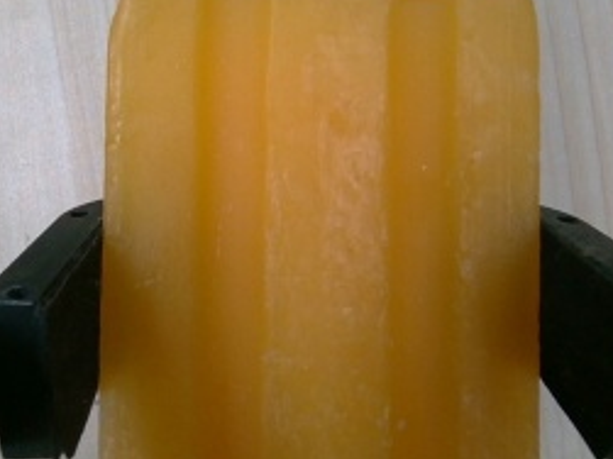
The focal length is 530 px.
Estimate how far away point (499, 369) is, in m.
0.075
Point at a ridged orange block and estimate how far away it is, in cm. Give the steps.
Position in the image: (321, 220)
Edges: (106, 224), (536, 224)
Size in the image = 536 − 106 = 430 px
Actual size ≈ 6.3 cm
Distance from the camera = focal length × actual size ÷ size in the image = 530 × 6.3 ÷ 430 = 7.8 cm
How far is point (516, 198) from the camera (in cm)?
7.6
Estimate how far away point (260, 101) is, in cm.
7.7
